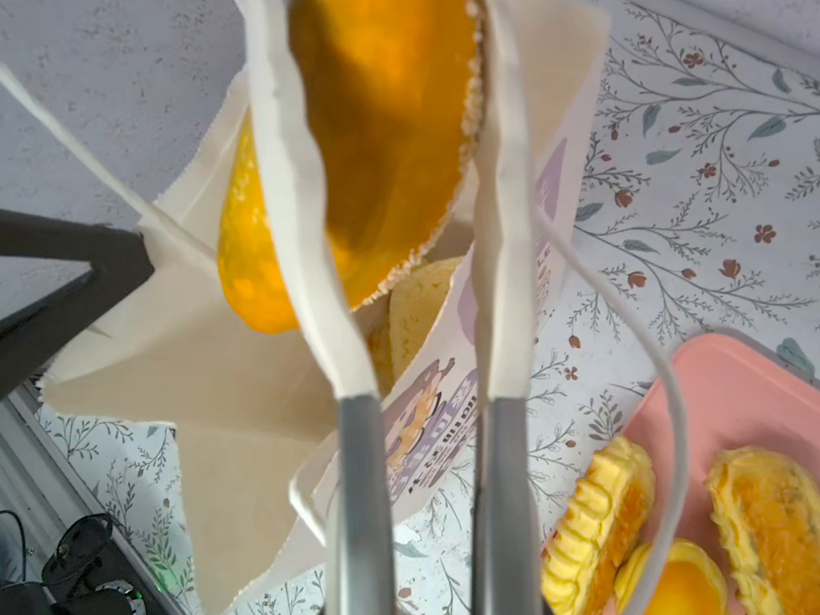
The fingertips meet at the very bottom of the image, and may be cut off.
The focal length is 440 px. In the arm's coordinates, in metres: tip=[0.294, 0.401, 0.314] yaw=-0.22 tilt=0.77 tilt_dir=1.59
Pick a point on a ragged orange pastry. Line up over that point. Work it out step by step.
Ragged orange pastry: at (382, 25)
Where the gripper would land: (432, 605)
Error right in the picture: about 0.002 m
Error up in the picture: about 0.097 m
Picture right, in the arm's axes = (cos(yaw), sin(yaw)) = (cos(-0.22), sin(-0.22)) = (0.976, -0.218)
Picture up, in the arm's axes = (-sin(yaw), cos(yaw)) = (0.218, 0.976)
Move = error right * picture right + error up * picture up = 0.002 * (0.976, -0.218) + 0.097 * (0.218, 0.976) = (0.023, 0.094) m
New position = tip + move = (0.294, 0.401) + (0.023, 0.094) = (0.317, 0.495) m
Length of the move = sqrt(0.023^2 + 0.094^2) = 0.097 m
Lined up before moving (within 0.02 m)? 0.097 >= 0.02, so no
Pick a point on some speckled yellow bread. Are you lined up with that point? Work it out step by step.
Speckled yellow bread: at (795, 592)
Where the gripper would land: (432, 605)
Error right in the picture: about 0.177 m
Error up in the picture: about -0.040 m (measured parallel to the ground, though from here the point appears above the landing spot)
Picture right, in the arm's axes = (cos(yaw), sin(yaw)) = (cos(-0.22), sin(-0.22)) = (0.976, -0.218)
Picture up, in the arm's axes = (-sin(yaw), cos(yaw)) = (0.218, 0.976)
Move = error right * picture right + error up * picture up = 0.177 * (0.976, -0.218) + (-0.040) * (0.218, 0.976) = (0.164, -0.078) m
New position = tip + move = (0.294, 0.401) + (0.164, -0.078) = (0.458, 0.323) m
Length of the move = sqrt(0.164^2 + (-0.078)^2) = 0.182 m
Lined up (within 0.02 m)? 0.182 >= 0.02, so no
